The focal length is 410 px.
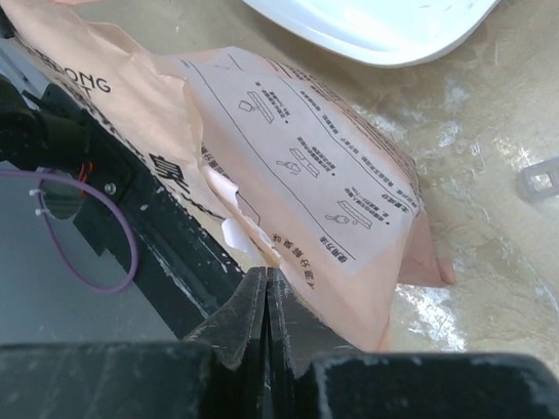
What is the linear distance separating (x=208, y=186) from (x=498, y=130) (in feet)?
0.788

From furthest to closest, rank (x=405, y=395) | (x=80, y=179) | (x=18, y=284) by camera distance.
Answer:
1. (x=18, y=284)
2. (x=80, y=179)
3. (x=405, y=395)

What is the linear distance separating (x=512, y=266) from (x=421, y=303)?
0.072 meters

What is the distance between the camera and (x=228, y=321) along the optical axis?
92 mm

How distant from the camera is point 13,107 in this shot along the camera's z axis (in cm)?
38.6

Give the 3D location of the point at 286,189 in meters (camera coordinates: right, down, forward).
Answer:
(0.004, -0.011, 0.220)

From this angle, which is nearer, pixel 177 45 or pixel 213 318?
pixel 213 318

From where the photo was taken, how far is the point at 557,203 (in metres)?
0.287

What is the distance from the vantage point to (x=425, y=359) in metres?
0.034

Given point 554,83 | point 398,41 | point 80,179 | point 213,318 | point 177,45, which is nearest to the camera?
point 213,318

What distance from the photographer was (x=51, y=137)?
43.6 cm

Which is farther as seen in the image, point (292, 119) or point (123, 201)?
point (123, 201)

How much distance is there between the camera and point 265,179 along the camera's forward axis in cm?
21.9

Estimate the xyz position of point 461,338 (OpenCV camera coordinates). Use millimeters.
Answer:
(142, 101, 313)

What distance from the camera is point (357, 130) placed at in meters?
0.252

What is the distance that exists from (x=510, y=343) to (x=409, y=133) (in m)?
0.179

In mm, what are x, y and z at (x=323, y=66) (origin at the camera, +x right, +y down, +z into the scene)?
(39, -129, 369)

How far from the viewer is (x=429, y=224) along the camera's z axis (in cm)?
31.4

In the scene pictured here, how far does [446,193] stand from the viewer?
32.0 cm

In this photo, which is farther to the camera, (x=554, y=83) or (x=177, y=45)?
(x=177, y=45)

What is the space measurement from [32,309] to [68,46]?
51.2cm

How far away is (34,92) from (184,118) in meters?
0.518

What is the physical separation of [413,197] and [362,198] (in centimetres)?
3.5
